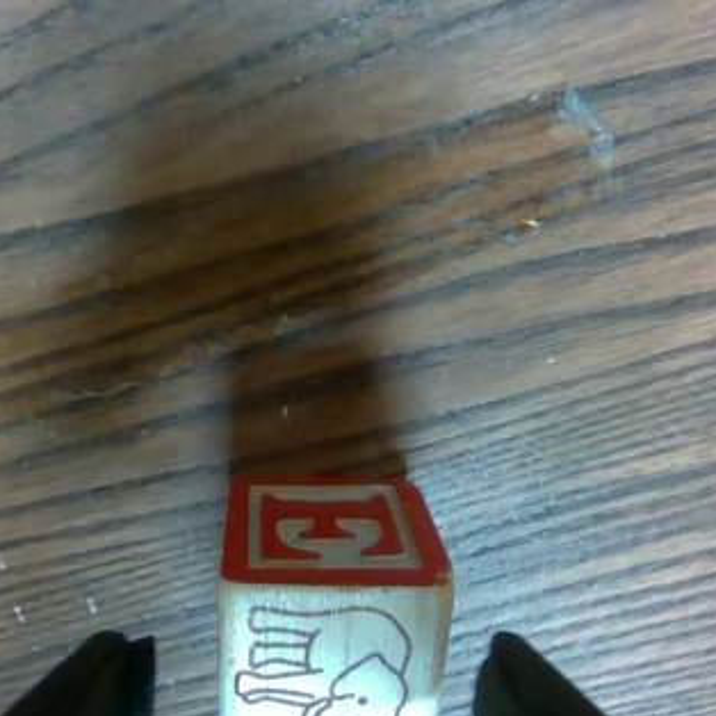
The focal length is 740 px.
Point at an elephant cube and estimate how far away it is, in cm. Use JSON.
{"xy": [336, 562], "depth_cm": 9.5}
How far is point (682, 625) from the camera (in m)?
0.13
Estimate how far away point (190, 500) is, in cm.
12.1
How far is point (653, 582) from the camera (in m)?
0.13
